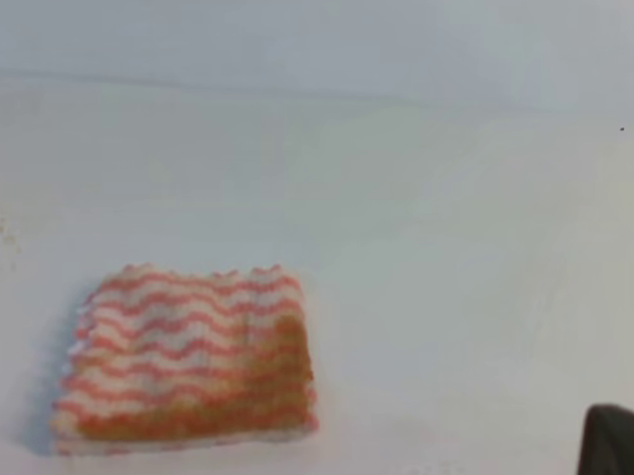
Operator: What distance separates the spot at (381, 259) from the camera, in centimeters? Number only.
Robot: 42.3
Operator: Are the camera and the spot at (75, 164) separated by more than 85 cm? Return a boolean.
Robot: False
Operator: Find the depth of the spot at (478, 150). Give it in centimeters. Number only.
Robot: 53.8
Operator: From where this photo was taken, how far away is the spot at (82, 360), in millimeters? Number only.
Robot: 323
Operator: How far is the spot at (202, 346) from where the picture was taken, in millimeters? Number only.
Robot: 332
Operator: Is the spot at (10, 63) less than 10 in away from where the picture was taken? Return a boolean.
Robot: False
